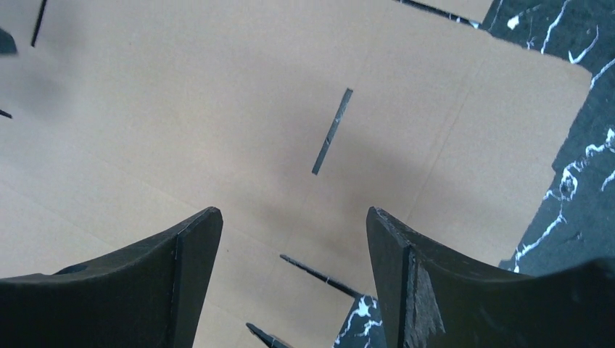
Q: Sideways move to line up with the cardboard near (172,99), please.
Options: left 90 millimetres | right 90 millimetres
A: left 90 millimetres
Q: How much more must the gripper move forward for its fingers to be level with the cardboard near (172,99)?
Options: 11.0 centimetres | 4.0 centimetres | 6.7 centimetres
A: 11.0 centimetres
